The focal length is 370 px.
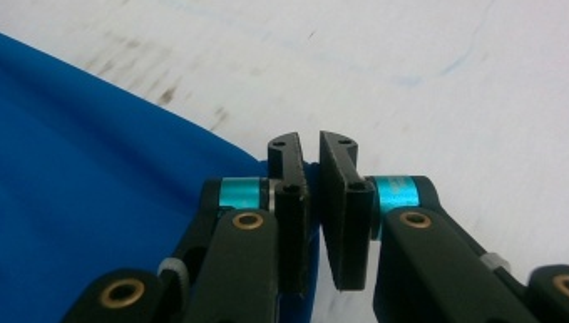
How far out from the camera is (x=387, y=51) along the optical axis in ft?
0.617

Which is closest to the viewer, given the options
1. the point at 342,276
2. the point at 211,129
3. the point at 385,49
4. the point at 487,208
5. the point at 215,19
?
the point at 342,276

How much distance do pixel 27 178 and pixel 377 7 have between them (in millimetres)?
197

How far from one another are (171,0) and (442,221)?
21.4 cm

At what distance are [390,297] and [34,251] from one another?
12.9cm

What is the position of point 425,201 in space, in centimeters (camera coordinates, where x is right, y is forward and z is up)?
(3.2, 8.4, -0.9)

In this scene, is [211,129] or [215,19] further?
[215,19]

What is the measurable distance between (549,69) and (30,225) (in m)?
0.238

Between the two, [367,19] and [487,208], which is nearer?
[487,208]

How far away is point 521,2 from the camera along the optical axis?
0.660 ft

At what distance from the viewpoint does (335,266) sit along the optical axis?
90mm

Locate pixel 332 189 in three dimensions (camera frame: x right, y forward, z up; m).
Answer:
(0.012, 0.093, -0.007)

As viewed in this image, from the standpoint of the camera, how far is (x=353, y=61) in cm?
18.6

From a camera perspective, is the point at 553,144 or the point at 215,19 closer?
the point at 553,144

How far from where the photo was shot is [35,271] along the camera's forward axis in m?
0.125

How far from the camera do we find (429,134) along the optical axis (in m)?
0.159

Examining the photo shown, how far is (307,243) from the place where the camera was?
8.6 cm

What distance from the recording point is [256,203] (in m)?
0.086

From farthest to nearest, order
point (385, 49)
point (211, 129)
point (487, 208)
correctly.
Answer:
point (385, 49) > point (211, 129) > point (487, 208)

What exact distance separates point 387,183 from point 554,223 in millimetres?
89

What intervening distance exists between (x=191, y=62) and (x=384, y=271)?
15.7 cm

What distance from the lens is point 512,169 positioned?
0.482 ft

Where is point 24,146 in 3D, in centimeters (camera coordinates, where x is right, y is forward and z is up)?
(-12.3, 16.6, 0.7)
